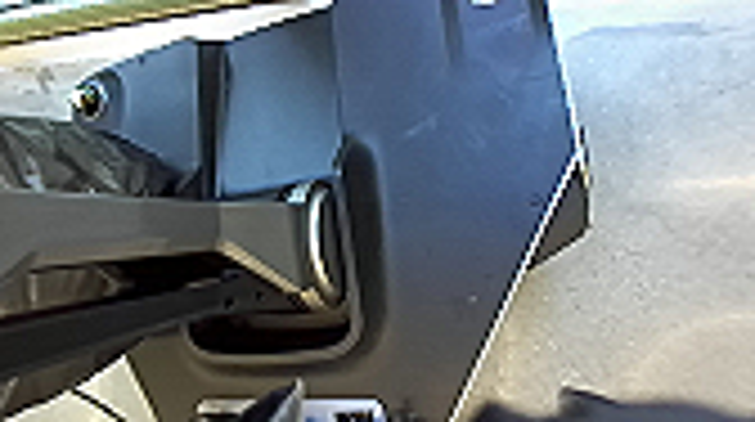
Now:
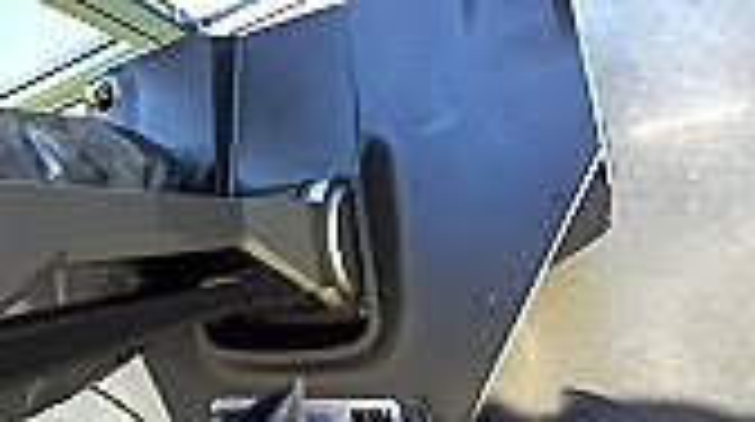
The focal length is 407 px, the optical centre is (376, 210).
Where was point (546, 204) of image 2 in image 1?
[523, 205]
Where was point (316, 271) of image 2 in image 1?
[298, 275]
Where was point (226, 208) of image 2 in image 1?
[204, 212]
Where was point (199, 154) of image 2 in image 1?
[185, 159]
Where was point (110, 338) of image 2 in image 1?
[82, 342]
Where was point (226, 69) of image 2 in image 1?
[212, 73]
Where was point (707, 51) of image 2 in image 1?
[688, 54]
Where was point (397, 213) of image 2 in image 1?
[379, 215]
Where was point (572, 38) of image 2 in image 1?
[550, 44]
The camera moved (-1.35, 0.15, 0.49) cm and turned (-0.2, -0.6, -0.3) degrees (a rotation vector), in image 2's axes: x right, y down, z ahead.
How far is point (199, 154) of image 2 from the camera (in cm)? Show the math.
In image 1: (185, 159)
Lens distortion: small
Corrected for the turn = (185, 159) rotated by (0.2, 0.6, 0.3) degrees = (190, 157)
Parallax in x = 190 − 199 = -9 px, too small to triangulate
Depth ≈ 50.5 cm
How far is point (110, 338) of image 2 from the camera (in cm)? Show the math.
In image 1: (82, 342)
Lens distortion: small
Corrected for the turn = (82, 342) rotated by (0.2, 0.6, 0.3) degrees = (88, 338)
Parallax in x = 88 − 110 = -22 px
Pixels from centre = 88 − 376 = -288 px
Depth = (focal length × move right − pixels from centre × move ahead) ÷ parallax = (407 × (-1.35) − (-288) × 0.49) ÷ (-22) = (-549.45 − (-141.12)) ÷ (-22) = -408.33 ÷ (-22) = 18.6 cm
